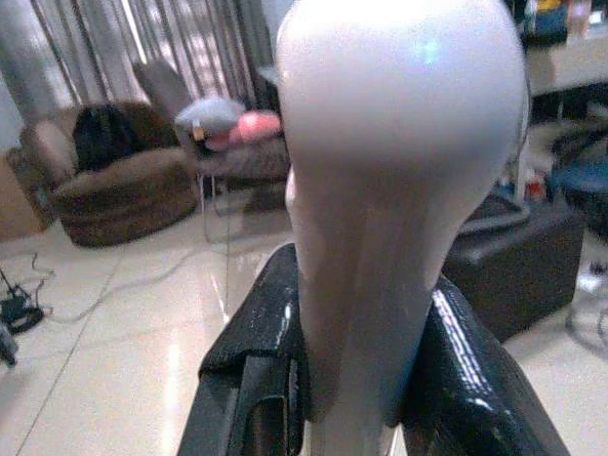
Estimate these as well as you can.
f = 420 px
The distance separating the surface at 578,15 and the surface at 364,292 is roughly 1414 mm.
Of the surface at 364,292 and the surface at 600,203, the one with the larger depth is the surface at 600,203.
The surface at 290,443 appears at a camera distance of 61 mm.
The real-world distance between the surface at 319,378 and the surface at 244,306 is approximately 17 mm.
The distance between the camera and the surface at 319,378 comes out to 66 mm.
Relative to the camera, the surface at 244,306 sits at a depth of 68 mm.
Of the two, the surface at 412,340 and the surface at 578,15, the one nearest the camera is the surface at 412,340.
